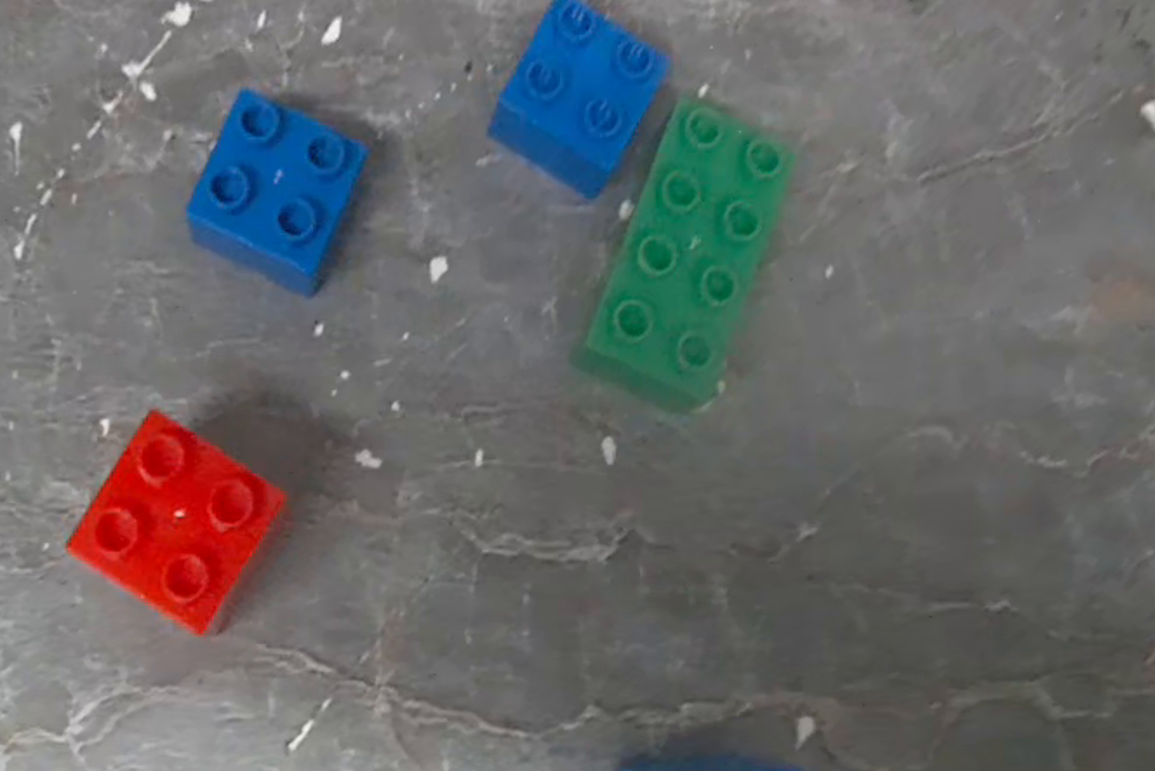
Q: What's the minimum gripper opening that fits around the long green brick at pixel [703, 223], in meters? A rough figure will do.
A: 0.03 m
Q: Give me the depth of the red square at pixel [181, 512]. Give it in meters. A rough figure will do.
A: 0.24 m
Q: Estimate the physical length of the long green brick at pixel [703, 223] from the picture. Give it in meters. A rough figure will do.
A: 0.07 m
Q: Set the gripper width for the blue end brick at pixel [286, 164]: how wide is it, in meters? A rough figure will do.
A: 0.03 m
